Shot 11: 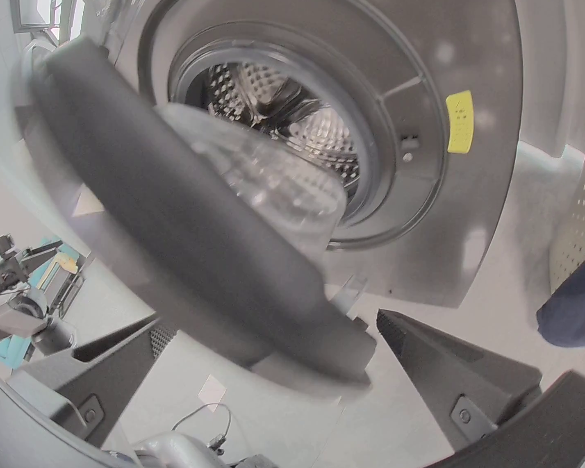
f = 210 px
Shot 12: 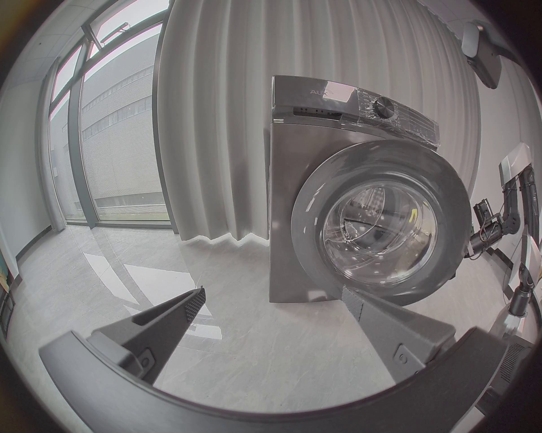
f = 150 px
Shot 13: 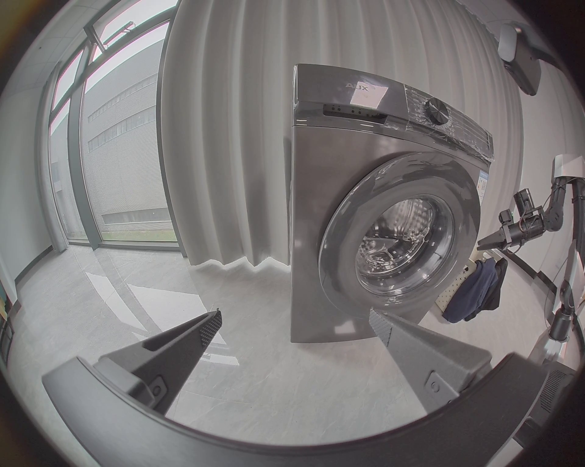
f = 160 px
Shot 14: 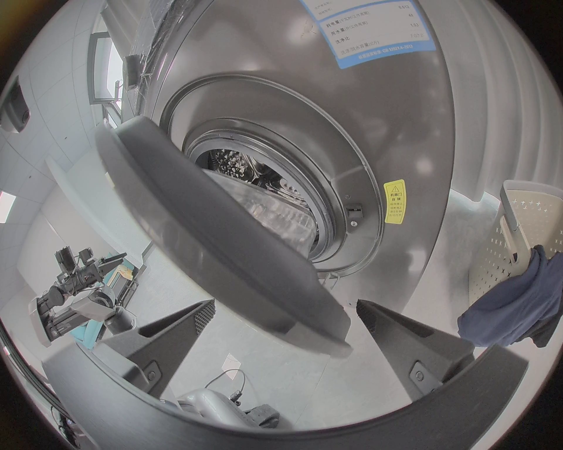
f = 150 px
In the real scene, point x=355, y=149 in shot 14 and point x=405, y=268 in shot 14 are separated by 160 millimeters, point to point.
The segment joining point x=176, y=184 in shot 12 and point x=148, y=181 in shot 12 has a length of 435 millimeters.
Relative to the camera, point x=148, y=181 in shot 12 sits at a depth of 987 millimeters.
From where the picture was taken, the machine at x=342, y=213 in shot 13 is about 273 millimeters away.
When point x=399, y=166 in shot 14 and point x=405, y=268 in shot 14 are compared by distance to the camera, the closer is point x=399, y=166 in shot 14.
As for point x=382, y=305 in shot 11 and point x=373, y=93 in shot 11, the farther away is point x=382, y=305 in shot 11.
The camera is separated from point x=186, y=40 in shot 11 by 143 millimeters.
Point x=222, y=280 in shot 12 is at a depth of 747 millimeters.
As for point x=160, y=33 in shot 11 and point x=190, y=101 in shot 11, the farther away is point x=190, y=101 in shot 11.
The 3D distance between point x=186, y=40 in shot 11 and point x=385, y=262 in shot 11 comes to 411 millimeters.
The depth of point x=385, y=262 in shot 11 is 352 millimeters.
